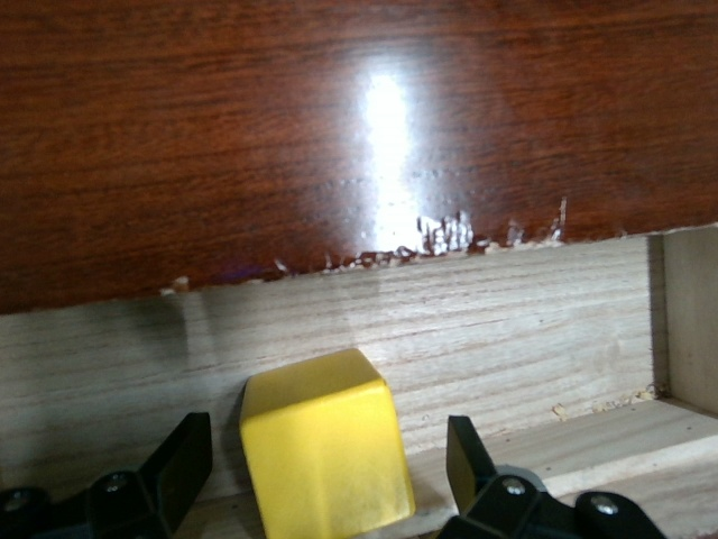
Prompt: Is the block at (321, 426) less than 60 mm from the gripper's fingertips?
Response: yes

